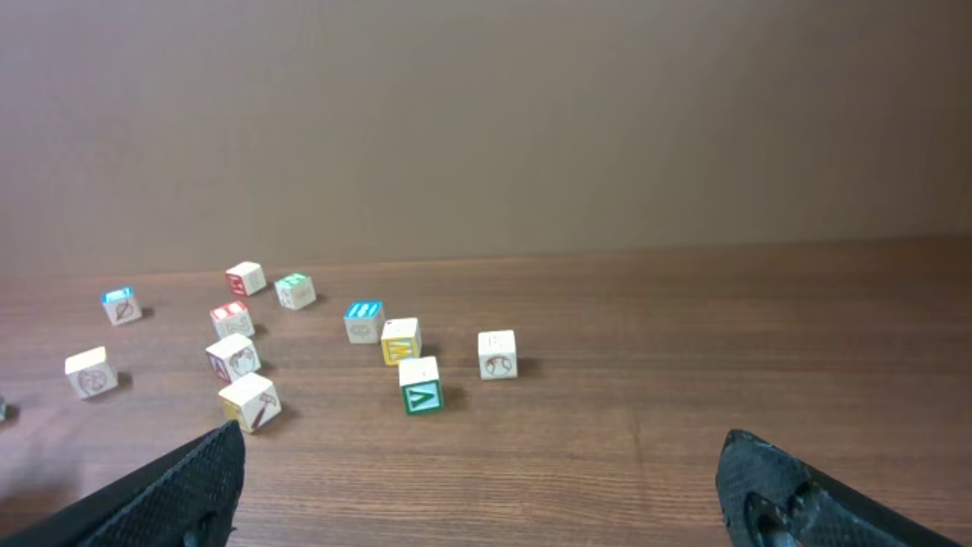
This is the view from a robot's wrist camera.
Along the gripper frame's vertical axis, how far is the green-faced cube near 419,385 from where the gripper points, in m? 0.159 down
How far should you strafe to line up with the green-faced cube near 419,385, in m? 0.048 to the left
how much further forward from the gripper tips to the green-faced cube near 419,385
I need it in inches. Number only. 9.0
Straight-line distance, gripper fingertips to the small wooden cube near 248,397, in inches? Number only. 13.0
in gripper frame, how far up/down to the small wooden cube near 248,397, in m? 0.167 down
